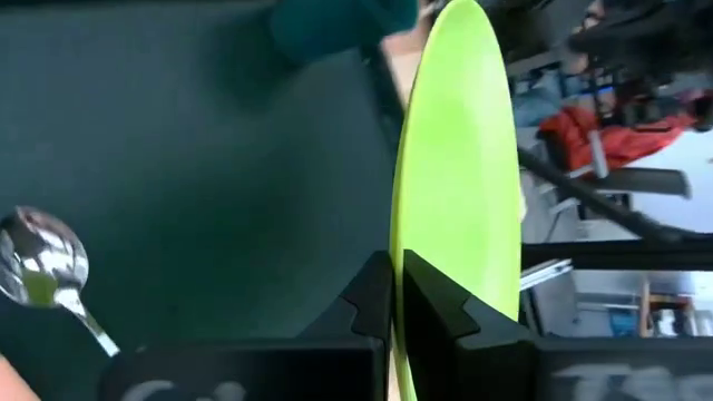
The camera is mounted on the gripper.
The distance from the camera to the spoon at pixel (46, 267) is 17.2 cm.
Along the camera's viewing axis, the spot at (677, 36) is 28.6 cm out.
The distance from the camera to the spot at (136, 23) is 22.7 cm.
